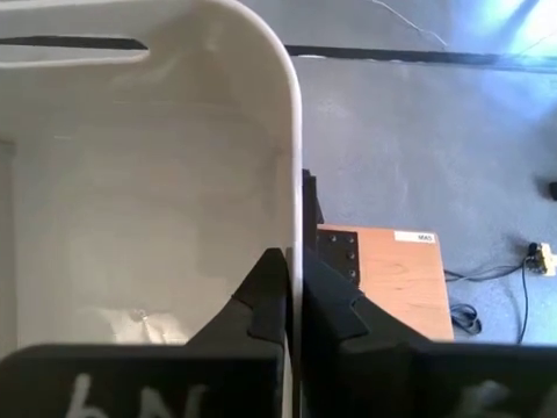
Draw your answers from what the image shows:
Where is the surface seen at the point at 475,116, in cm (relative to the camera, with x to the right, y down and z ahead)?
(97.7, -46.2, 198.1)

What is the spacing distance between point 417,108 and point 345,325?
2.07 m

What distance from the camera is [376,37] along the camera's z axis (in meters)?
2.20

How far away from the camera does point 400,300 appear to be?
444 millimetres

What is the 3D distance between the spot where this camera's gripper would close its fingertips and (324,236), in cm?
33.6

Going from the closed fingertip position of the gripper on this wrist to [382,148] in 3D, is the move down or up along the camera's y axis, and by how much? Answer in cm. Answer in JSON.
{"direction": "up", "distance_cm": 29.9}

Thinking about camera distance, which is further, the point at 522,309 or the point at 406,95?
the point at 406,95

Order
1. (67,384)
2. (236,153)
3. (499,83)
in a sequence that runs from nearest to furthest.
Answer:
(67,384), (236,153), (499,83)

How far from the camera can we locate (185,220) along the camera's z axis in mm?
172

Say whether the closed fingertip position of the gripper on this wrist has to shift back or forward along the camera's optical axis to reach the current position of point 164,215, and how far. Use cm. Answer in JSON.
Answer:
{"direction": "forward", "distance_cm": 6.3}

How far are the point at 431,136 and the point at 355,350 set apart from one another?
1980 millimetres

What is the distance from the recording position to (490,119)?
1986 mm

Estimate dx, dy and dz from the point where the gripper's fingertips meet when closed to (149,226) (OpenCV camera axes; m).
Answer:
(-0.061, -0.010, 0.064)

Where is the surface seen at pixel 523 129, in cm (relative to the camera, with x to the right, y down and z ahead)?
(120.9, -39.4, 198.4)

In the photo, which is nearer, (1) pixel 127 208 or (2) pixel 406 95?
(1) pixel 127 208

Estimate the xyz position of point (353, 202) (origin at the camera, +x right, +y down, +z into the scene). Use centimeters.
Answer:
(30.5, -2.7, 160.2)

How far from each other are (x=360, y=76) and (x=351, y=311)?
6.916 ft

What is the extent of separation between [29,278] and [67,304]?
1.01 inches

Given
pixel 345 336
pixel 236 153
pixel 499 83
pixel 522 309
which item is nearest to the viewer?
pixel 345 336

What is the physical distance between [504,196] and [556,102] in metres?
0.80

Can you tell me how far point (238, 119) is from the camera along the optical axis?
0.546 ft

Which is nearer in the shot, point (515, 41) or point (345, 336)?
point (345, 336)

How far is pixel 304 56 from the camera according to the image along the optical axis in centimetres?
203.0

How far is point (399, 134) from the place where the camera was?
1.85 meters

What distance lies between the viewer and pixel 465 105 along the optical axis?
201.8 cm

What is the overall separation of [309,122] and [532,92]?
49.88 inches

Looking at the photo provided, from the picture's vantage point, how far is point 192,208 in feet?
0.56
